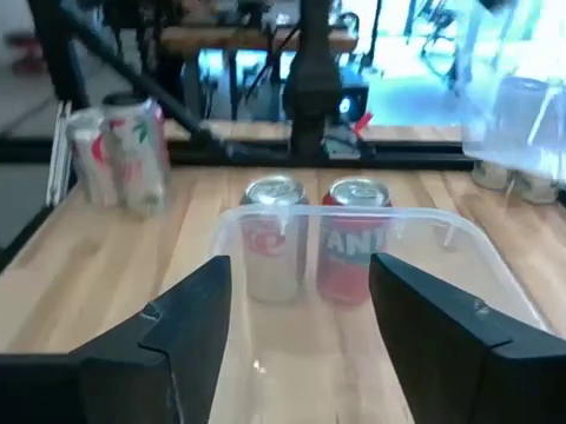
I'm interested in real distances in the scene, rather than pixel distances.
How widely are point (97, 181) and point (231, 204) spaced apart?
18.1 centimetres

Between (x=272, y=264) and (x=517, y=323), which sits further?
(x=272, y=264)

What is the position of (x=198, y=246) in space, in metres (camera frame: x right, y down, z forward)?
(-0.104, 0.043, 0.471)

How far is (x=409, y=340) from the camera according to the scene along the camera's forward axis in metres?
0.092

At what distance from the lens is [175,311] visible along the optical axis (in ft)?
0.237

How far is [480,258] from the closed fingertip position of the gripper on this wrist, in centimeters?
18.5

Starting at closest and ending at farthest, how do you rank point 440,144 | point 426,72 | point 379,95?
point 440,144 < point 379,95 < point 426,72

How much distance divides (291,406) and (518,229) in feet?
1.275

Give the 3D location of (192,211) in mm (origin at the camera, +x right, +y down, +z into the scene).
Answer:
(-126, -1, 532)

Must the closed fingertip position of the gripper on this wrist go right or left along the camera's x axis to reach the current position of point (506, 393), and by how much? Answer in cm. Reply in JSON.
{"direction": "right", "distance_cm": 2.7}

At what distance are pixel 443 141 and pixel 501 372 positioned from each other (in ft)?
2.271

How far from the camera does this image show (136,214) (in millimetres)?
521

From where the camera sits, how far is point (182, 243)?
1.556 ft

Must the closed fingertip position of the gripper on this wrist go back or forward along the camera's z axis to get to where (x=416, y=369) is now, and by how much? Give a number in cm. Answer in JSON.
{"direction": "back", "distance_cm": 2.0}

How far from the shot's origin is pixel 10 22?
3.523 metres

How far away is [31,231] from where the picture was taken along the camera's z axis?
486 mm

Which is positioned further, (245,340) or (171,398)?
(245,340)

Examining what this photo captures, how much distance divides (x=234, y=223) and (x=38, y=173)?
50.2 cm

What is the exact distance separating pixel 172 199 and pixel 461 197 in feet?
1.392

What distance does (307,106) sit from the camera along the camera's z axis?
0.565m

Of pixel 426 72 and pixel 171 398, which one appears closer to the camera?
pixel 171 398

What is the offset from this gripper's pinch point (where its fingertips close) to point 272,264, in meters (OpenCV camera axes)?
(-0.017, 0.030, 0.247)

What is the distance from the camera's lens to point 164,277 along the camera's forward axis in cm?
42.6

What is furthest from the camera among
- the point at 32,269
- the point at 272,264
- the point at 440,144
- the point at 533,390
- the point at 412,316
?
the point at 440,144

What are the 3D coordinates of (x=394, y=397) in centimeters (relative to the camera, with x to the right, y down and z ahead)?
(9.2, 15.4, 31.9)

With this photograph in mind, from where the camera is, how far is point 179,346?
65 mm

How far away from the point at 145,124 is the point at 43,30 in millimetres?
227
